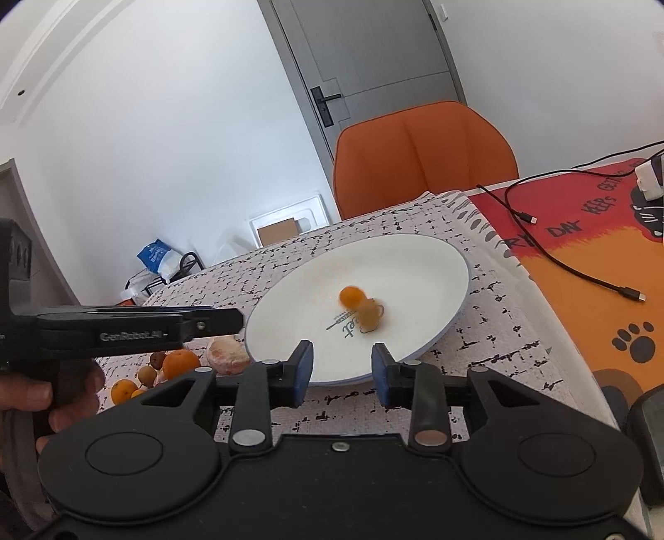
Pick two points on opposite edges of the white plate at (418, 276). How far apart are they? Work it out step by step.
Real span ≈ 19.4 cm
Opposite edges: (251, 358), (466, 262)
Apparent span = √((466 - 251)² + (358 - 262)²) = 235 px
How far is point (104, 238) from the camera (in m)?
1.907
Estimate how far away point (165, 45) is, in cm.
128.9
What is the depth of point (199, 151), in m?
1.641
